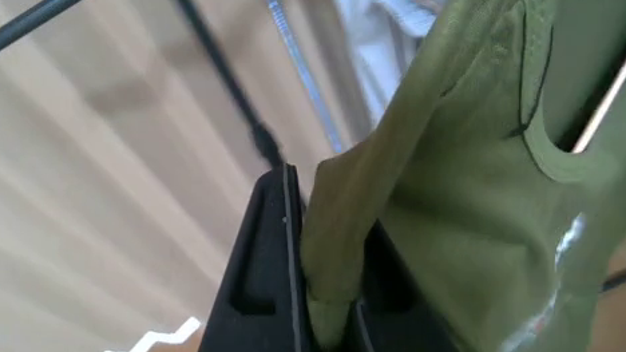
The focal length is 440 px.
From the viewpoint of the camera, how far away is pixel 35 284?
1.11 metres

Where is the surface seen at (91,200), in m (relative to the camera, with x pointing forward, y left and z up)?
(0.962, 0.514, -0.055)

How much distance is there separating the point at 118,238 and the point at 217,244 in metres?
0.25

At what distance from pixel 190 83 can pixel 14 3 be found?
30.6cm

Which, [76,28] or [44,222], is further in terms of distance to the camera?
[44,222]

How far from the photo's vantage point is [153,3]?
28.36 inches

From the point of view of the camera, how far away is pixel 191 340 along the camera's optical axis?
144.6cm

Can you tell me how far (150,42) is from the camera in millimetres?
756

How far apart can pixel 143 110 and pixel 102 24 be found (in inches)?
7.02

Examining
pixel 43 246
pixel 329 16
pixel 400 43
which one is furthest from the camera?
pixel 43 246

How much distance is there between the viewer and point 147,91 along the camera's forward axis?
2.761 ft

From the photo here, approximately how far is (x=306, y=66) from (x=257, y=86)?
12.5cm

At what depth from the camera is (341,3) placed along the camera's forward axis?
713 millimetres

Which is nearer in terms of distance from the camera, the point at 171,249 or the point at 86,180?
the point at 86,180

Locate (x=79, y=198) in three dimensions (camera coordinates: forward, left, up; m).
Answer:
(0.948, 0.535, -0.051)

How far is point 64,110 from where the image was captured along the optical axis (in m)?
0.80

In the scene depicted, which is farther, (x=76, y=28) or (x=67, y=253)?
(x=67, y=253)

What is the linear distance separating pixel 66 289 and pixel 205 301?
1.343 feet

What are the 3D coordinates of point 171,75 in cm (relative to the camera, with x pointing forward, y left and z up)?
(81.0, 26.8, 18.9)

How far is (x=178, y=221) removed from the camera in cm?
105.9

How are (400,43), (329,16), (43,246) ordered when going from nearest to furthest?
(400,43) → (329,16) → (43,246)

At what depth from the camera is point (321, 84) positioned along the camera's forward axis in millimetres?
882

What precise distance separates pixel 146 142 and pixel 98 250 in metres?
0.38
